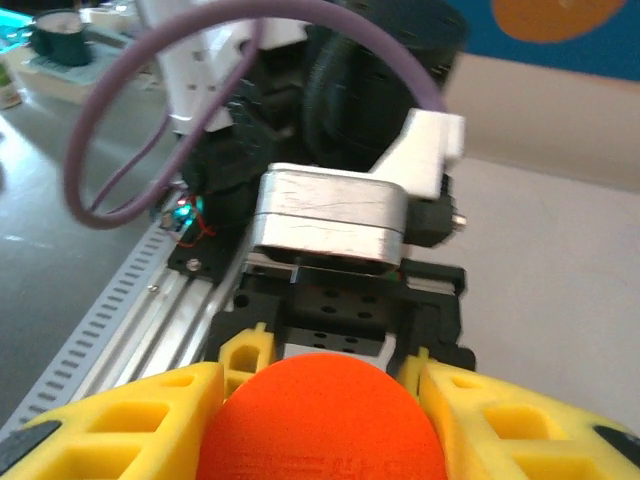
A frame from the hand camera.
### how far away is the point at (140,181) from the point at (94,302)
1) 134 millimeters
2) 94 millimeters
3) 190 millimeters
3) 190 millimeters

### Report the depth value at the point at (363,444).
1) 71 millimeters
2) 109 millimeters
1) 71 millimeters

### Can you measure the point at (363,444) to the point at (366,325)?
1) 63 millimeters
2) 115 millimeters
2) 115 millimeters

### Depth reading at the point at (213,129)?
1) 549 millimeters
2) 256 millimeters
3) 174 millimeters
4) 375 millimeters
4) 375 millimeters

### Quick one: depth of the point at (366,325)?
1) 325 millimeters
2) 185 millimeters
2) 185 millimeters

